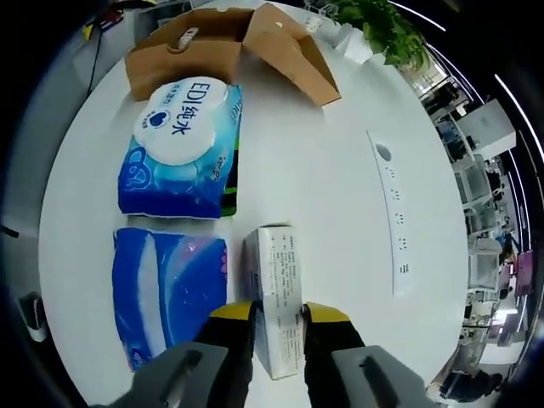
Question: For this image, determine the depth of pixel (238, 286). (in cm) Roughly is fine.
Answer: About 16 cm.

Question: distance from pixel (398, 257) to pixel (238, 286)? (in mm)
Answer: Best guess: 241 mm.

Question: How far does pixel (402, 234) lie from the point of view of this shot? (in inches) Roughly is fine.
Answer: 10 in or so.

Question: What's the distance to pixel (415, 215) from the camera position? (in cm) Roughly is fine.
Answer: Maybe 28 cm.

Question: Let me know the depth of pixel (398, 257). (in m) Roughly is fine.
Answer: The camera is 0.24 m from pixel (398, 257).

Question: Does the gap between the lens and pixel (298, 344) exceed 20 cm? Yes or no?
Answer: No.

